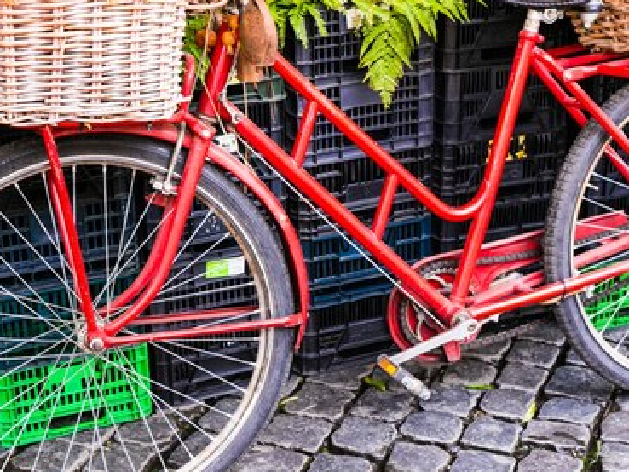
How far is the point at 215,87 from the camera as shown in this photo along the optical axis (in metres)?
3.63

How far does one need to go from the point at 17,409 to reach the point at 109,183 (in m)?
0.75

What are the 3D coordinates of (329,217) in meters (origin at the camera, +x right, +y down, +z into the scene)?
(0.04, -0.05, 4.04)

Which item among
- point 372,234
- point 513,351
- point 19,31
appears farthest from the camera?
point 513,351

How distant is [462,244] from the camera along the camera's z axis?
459cm

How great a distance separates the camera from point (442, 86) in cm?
439

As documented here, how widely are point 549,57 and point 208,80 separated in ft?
3.27

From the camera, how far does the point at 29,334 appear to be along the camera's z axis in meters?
4.18

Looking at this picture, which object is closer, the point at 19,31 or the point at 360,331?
the point at 19,31

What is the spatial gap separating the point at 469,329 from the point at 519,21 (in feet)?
3.29

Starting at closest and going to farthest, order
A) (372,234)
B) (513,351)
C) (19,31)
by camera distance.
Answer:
(19,31) → (372,234) → (513,351)

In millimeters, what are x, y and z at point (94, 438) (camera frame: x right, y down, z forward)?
(-632, 583, 4120)

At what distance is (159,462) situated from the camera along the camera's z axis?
4169 millimetres

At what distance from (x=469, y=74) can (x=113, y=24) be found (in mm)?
1480

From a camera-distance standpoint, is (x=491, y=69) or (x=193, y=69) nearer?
(x=193, y=69)

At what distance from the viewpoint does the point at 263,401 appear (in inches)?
151

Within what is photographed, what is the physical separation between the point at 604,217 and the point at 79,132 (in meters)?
1.72

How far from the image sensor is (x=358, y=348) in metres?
4.62

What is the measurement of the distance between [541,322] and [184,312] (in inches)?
52.8

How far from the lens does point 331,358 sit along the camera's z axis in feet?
15.1

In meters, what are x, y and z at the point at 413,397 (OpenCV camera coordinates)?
(0.31, 0.51, 4.44)

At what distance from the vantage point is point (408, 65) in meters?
4.25
